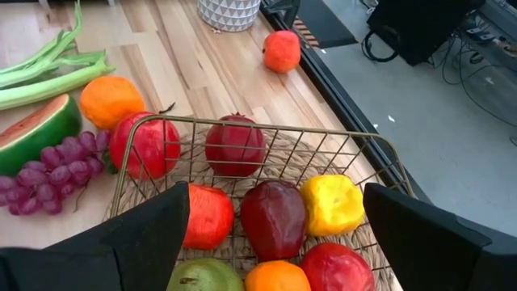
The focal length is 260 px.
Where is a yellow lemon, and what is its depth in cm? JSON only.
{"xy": [331, 204], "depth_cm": 30.4}
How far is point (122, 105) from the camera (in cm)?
32.6
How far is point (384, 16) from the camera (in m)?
2.122
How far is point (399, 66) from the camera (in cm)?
209.8
